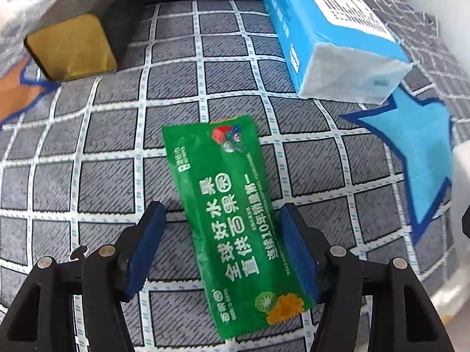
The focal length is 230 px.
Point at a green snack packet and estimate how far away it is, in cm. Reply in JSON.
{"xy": [253, 291], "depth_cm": 9.8}
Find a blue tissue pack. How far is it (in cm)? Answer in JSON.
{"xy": [341, 53], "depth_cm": 11.4}
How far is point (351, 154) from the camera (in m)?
0.134
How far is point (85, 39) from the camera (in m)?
0.131
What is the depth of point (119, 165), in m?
0.129
